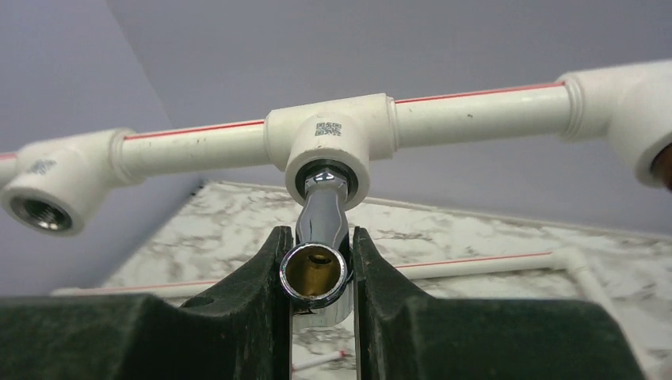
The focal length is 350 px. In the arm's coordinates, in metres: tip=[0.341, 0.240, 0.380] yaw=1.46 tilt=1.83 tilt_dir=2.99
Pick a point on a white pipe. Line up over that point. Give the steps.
White pipe: at (521, 111)
Spot straight below the gripper: (326, 235)
Gap right in the picture ≈ 0.098 m
Gap up in the picture ≈ 0.043 m
Picture right, in the arm's axes = (cos(yaw), sin(yaw)) = (cos(1.46), sin(1.46)) = (0.111, 0.994)
Picture up, in the arm's axes = (-sin(yaw), cos(yaw)) = (-0.994, 0.111)
Move = gap right × picture right + gap up × picture up = 0.098 × (0.111, 0.994) + 0.043 × (-0.994, 0.111) = (-0.032, 0.102) m
Goal = tip + move = (0.341, 0.240) + (-0.032, 0.102) = (0.309, 0.342) m
Length of the move = √((-0.032)² + 0.102²) = 0.107 m
Already lined up (within 0.02 m)? 0.107 ≥ 0.02, so no
